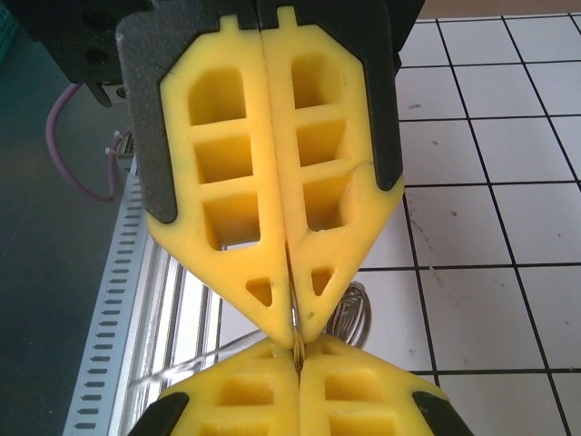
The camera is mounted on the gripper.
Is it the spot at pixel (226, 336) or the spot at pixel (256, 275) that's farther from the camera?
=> The spot at pixel (226, 336)
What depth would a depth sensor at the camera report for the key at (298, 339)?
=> Roughly 74mm
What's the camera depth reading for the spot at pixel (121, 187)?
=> Roughly 428mm
